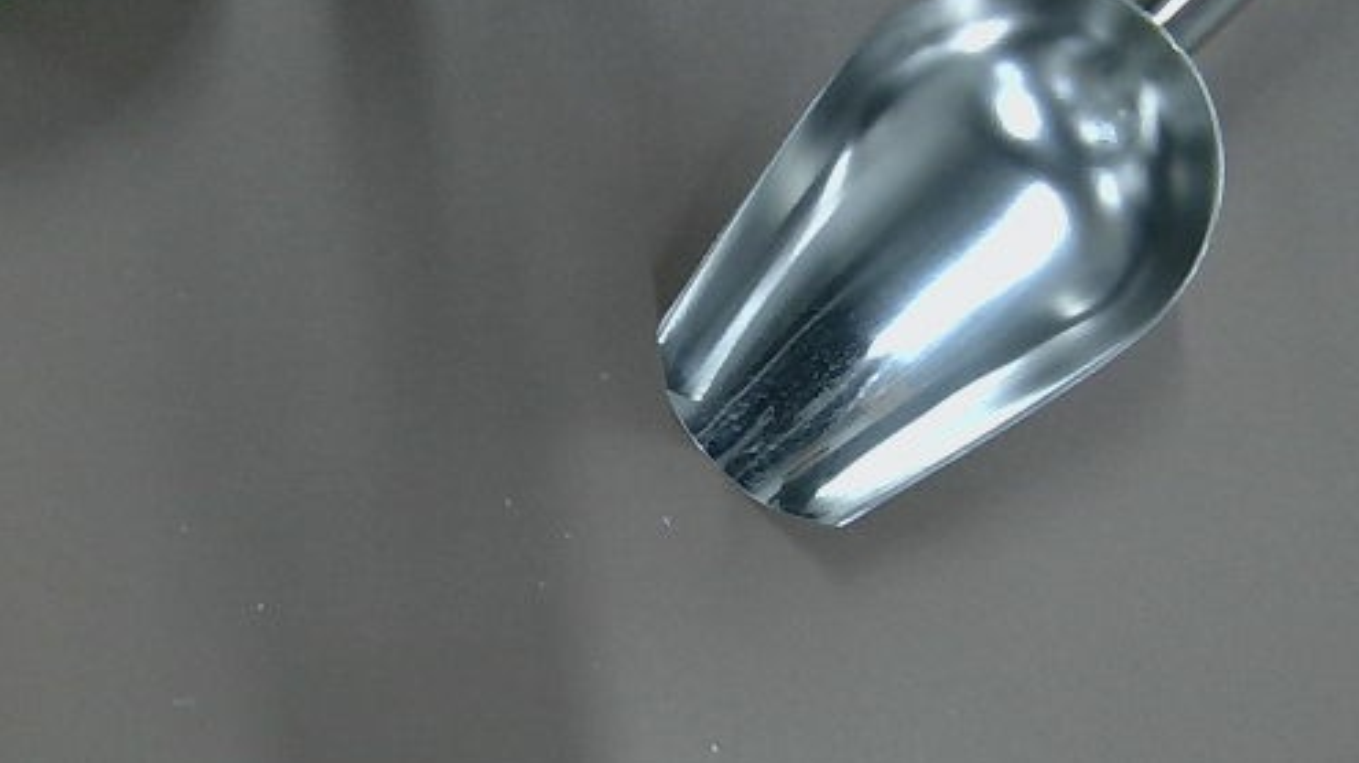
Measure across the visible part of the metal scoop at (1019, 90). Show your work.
Real size: about 8.9 cm
Endpoints: (914, 3), (1203, 243)
Size in the image = sqrt((1203 - 914)^2 + (243 - 3)^2) = 376 px
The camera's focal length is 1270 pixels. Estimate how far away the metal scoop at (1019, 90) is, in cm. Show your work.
Distance from the camera = focal length * real size / size in the image = 1270 * 8.9 / 376 = 30.1 cm
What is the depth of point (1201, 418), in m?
0.337
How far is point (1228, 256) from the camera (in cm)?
33.6
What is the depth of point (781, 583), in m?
0.344
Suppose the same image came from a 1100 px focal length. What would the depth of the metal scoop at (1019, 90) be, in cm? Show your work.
Distance from the camera = focal length * real size / size in the image = 1100 * 8.9 / 376 = 26.0 cm
